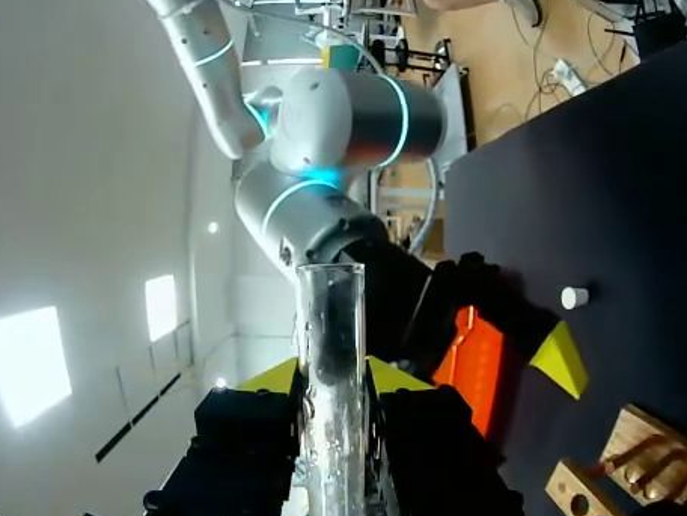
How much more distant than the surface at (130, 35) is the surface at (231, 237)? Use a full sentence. The depth offset of the surface at (231, 237) relative to the surface at (130, 35) is 11.1 ft.
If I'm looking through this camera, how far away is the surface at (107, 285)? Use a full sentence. The camera sees the surface at (107, 285) at a depth of 6.4 ft.
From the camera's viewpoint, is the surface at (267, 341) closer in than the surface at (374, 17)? No.
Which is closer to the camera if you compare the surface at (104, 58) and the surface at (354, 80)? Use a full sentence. Depth-wise, of the surface at (104, 58) and the surface at (354, 80), the nearer is the surface at (354, 80).
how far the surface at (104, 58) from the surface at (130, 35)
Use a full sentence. The real-world distance between the surface at (104, 58) and the surface at (130, 35) is approximately 1.5 ft.
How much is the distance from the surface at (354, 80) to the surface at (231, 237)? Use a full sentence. The vector from the surface at (354, 80) to the surface at (231, 237) has a length of 17.2 ft.
